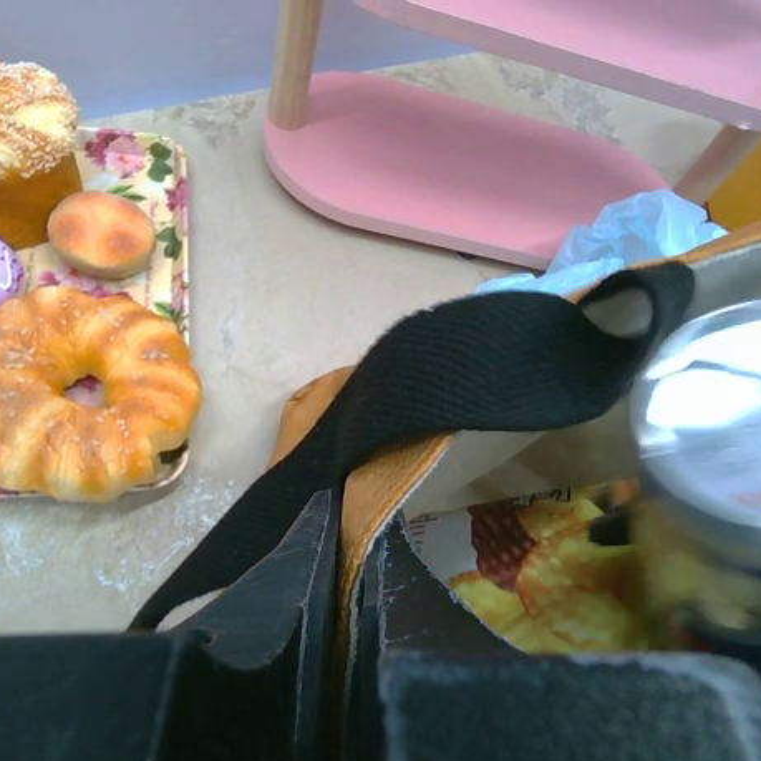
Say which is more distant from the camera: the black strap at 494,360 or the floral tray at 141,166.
the floral tray
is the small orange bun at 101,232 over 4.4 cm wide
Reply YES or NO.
YES
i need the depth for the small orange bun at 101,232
about 42 cm
